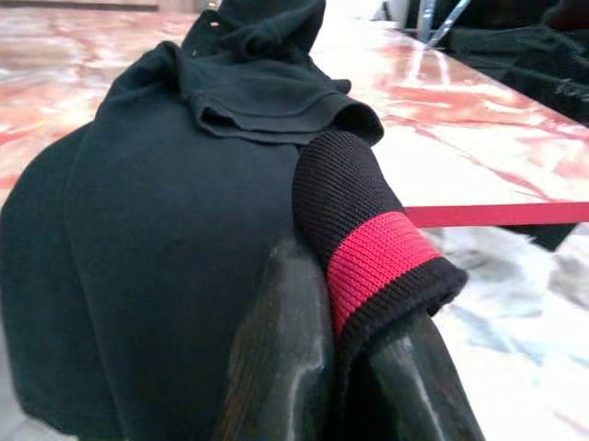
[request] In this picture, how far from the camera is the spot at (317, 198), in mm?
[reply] 81 millimetres
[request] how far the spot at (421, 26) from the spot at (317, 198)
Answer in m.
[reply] 0.944 metres
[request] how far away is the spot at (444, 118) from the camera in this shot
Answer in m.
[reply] 0.354 metres
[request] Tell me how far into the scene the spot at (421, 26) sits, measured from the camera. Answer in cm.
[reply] 86.2 centimetres
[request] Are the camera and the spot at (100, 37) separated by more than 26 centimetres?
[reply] yes
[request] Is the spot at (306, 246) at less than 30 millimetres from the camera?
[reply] no
